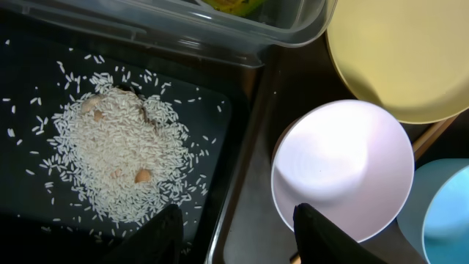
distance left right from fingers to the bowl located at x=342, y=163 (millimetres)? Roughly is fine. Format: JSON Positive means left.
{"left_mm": -105}

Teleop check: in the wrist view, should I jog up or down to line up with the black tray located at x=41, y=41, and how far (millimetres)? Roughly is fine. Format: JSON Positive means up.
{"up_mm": 54}

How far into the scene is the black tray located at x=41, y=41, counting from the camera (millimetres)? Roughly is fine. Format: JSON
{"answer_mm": 192}

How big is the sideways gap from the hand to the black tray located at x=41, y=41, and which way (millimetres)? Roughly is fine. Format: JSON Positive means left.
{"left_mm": 159}

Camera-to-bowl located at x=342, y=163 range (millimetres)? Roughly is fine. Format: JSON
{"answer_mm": 233}

